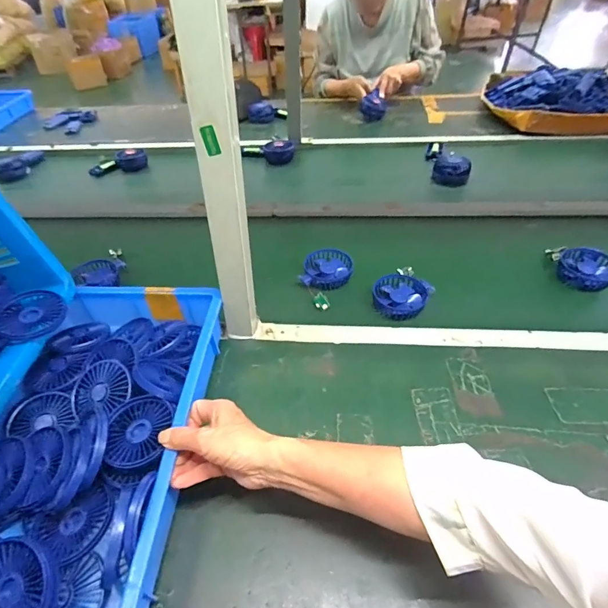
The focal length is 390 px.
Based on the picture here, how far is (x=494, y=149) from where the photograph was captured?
4.031 ft

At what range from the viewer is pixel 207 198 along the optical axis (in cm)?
44.7

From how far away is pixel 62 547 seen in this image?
37.1cm

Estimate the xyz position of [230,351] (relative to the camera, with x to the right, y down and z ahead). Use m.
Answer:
(-0.115, 0.074, 0.585)

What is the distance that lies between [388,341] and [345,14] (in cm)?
128.3

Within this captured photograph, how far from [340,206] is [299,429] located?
56.7 cm

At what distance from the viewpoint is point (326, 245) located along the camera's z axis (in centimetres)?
92.3

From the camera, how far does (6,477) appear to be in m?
0.393

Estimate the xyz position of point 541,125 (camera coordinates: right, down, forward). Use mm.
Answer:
(638, -482, 1141)

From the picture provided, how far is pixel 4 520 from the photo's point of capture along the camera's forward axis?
1.283 ft

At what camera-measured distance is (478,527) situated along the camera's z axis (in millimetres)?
304

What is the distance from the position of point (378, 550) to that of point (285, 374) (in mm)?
240

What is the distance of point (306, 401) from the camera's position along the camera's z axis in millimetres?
528

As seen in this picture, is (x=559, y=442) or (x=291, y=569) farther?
(x=559, y=442)

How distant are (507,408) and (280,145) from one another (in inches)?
34.66

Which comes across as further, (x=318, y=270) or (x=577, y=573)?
(x=318, y=270)

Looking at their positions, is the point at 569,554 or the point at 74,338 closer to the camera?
the point at 569,554

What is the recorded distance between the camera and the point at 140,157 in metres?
1.083

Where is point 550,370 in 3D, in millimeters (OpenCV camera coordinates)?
(348, 97, 590)

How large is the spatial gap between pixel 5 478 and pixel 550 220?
106.2 centimetres

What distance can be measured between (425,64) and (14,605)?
1.686 m

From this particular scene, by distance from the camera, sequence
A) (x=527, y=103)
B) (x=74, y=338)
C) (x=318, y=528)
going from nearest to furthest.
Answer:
1. (x=318, y=528)
2. (x=74, y=338)
3. (x=527, y=103)

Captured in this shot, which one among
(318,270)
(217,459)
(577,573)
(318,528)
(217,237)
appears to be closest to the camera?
(577,573)
